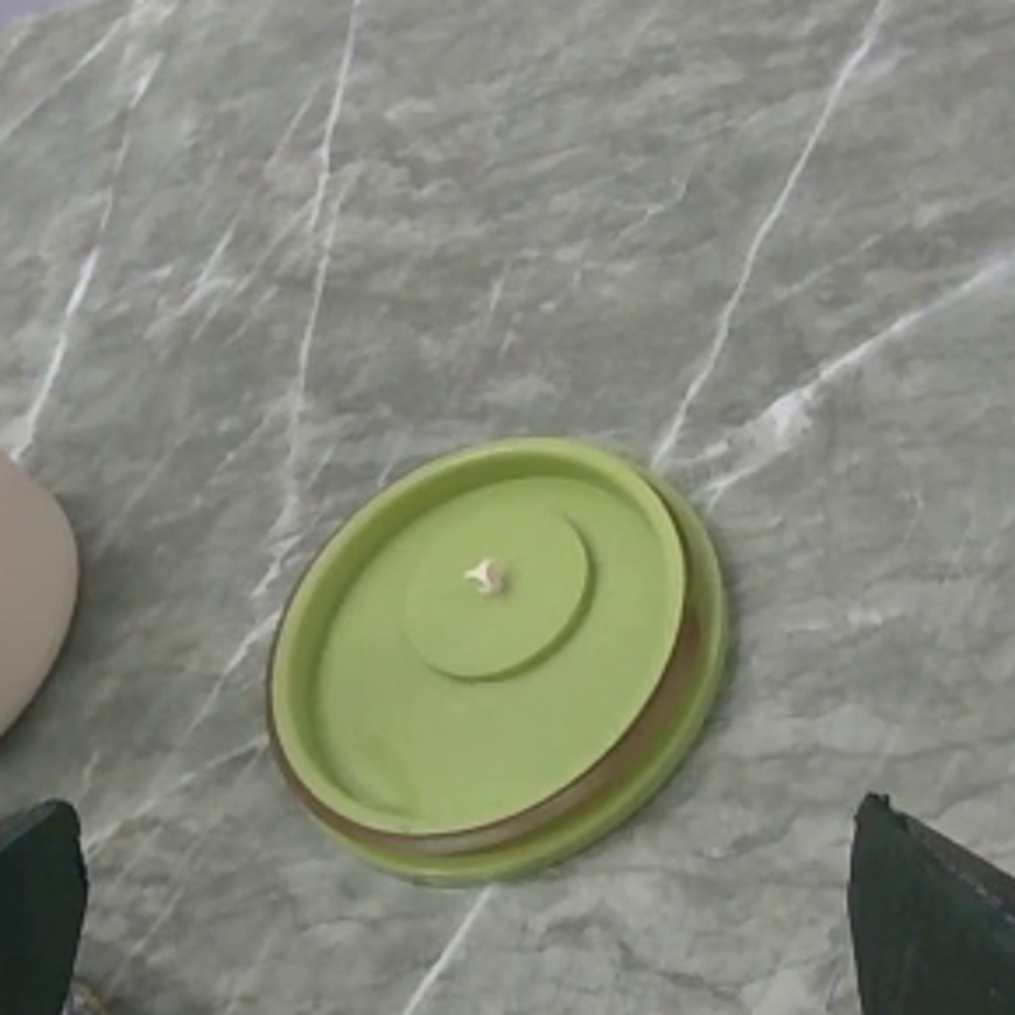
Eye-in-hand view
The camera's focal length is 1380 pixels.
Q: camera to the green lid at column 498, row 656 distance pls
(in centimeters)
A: 31 centimeters, roughly.
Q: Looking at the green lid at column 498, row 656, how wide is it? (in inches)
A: The green lid at column 498, row 656: about 4 inches.
